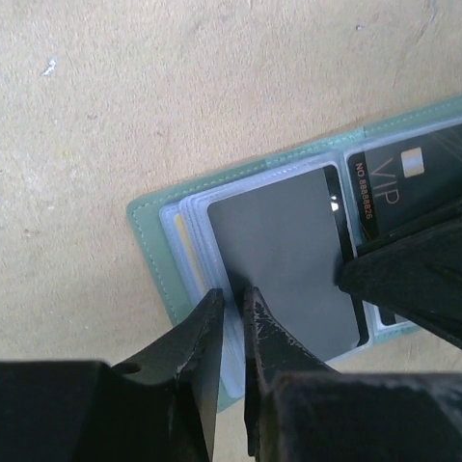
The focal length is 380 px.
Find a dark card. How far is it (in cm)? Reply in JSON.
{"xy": [281, 232], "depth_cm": 16.1}
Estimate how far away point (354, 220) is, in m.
0.17
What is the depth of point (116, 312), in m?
0.16
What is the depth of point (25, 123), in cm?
13.2
